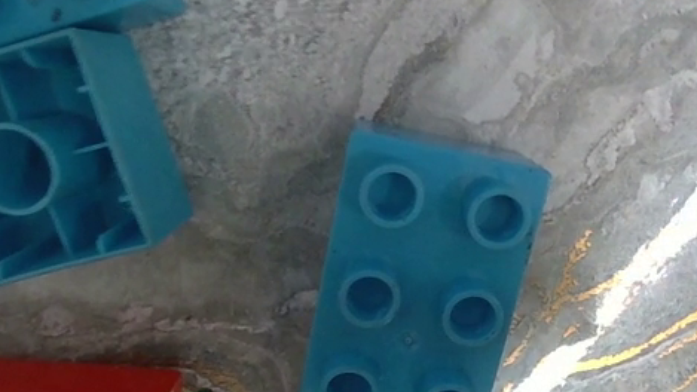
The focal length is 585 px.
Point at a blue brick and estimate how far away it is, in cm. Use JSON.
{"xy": [421, 321], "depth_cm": 9.2}
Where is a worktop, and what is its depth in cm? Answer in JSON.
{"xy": [696, 76], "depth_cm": 10.5}
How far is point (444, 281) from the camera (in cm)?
9.1
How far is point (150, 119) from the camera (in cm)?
9.5
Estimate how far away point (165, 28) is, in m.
0.099
